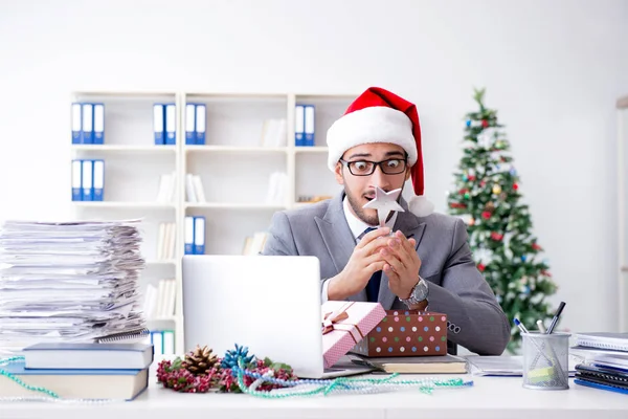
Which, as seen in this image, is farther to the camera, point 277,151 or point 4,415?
point 277,151

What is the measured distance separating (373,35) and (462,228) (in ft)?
10.5

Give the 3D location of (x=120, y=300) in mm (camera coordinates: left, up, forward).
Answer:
(360, -169, 1453)

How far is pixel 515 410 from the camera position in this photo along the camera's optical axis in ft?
3.78

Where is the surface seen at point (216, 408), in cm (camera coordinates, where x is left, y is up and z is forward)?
(14, -29, 116)

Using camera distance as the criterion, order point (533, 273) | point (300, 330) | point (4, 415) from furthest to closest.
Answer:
point (533, 273)
point (300, 330)
point (4, 415)

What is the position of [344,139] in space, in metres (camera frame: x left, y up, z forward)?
(-0.09, 0.21, 2.38)

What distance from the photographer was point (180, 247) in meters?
5.09

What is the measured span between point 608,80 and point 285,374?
15.8ft

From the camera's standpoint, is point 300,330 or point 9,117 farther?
point 9,117

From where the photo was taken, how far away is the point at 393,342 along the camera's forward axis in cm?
157

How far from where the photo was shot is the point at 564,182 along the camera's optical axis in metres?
5.43

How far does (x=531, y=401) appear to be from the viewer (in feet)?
3.99

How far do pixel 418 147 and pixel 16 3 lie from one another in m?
3.92

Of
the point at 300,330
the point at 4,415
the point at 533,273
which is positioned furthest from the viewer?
the point at 533,273

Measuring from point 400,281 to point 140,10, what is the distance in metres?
3.97

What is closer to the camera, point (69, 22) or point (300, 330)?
point (300, 330)

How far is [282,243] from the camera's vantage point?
2.43m

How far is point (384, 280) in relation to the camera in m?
2.23

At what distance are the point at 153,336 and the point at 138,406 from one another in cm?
397

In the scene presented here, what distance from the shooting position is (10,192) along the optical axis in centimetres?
529

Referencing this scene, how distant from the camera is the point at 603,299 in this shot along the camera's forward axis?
5.45 m

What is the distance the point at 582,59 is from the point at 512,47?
0.50 meters
